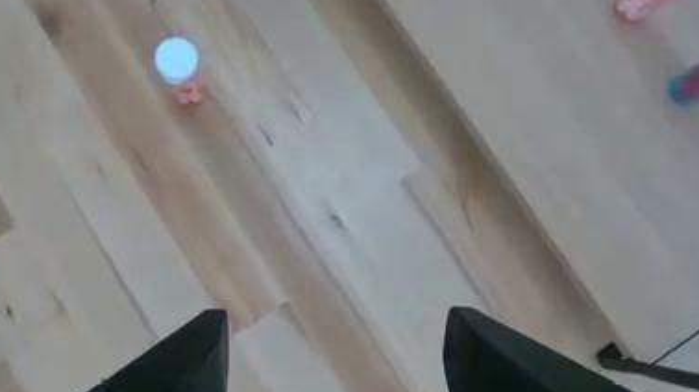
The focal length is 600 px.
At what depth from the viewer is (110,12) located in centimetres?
43.0

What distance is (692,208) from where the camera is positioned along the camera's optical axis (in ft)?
1.34

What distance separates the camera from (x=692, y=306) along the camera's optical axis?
39.6 cm

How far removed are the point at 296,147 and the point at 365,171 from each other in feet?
0.17

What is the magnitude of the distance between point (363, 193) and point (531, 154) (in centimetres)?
11.2

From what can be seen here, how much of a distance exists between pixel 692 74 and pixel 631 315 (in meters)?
0.15

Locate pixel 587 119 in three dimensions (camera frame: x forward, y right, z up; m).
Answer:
(0.411, 0.152, 0.049)

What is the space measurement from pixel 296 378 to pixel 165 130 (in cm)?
19.6

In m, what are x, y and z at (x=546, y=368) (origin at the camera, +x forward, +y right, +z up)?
(0.082, 0.026, -0.023)

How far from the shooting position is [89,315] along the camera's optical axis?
1.275ft

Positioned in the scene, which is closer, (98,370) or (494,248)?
(98,370)

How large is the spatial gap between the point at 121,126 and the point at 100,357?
0.16 m

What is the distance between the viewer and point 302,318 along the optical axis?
16.04 inches

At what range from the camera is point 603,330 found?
43.2cm

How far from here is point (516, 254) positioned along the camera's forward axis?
0.43 metres

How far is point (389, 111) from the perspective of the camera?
0.44m

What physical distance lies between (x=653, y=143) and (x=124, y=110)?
0.36m

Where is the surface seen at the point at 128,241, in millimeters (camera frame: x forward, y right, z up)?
(401, -153, -31)

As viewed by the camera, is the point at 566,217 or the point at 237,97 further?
the point at 237,97

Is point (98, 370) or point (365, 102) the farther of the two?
point (365, 102)

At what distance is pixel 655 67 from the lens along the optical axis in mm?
423
